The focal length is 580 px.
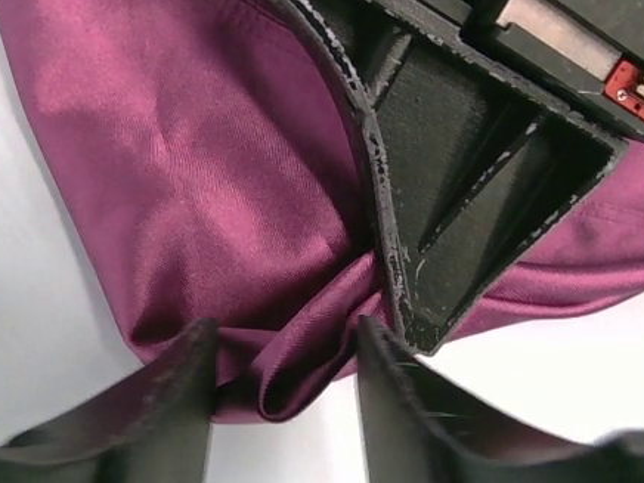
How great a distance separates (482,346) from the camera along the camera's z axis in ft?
0.643

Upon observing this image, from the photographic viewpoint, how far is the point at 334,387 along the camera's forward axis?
17.7cm

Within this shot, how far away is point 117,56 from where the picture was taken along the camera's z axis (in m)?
0.163

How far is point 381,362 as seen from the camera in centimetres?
11.0

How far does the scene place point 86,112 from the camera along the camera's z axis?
0.520 ft

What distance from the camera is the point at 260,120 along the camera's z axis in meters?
0.176

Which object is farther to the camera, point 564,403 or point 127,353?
point 564,403

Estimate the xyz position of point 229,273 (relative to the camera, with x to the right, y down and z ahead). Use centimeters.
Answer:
(-2.7, 0.9, 16.7)

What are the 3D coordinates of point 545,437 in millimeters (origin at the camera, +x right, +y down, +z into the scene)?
(29, 25, 75)

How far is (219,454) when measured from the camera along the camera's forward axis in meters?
0.163

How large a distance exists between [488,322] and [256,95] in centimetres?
10.6

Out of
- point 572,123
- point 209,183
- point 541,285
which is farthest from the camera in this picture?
point 541,285

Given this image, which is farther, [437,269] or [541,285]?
[541,285]

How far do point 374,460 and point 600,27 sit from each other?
0.332 ft

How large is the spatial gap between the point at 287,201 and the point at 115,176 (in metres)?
0.050

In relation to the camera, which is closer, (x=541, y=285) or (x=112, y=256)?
(x=112, y=256)

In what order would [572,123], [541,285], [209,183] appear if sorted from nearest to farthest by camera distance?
1. [572,123]
2. [209,183]
3. [541,285]

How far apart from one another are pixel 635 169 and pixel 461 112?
0.113 metres

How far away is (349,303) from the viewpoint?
167mm

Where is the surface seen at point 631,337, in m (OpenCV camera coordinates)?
(0.114, 0.036, 0.218)

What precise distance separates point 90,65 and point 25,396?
0.305 feet

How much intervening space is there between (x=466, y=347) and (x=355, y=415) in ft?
0.147

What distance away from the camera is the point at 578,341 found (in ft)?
0.686
